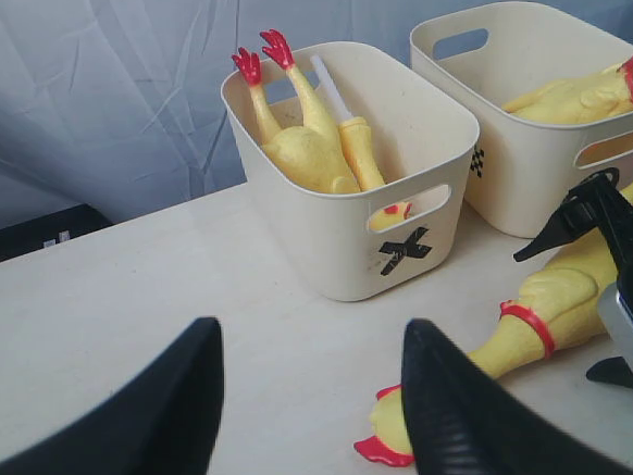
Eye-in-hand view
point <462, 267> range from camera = 0.541m.
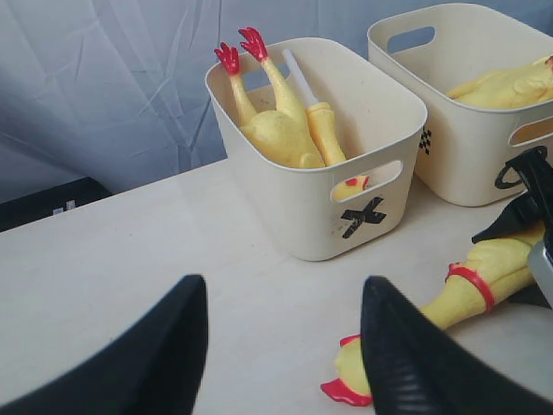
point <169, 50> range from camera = 0.681m.
